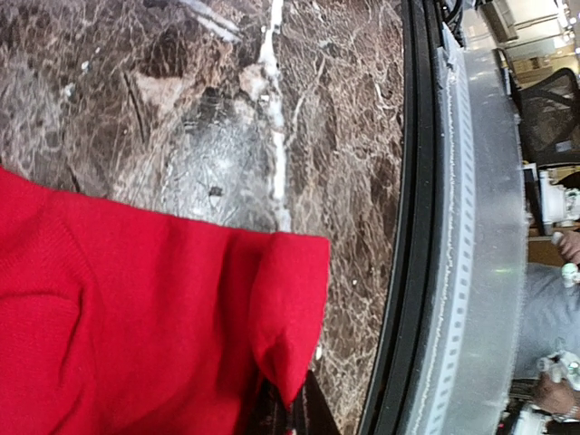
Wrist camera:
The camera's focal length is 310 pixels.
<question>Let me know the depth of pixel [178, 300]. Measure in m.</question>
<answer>0.076 m</answer>
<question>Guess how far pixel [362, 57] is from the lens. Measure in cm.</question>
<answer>14.8 cm</answer>
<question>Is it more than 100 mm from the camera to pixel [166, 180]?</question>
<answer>nope</answer>
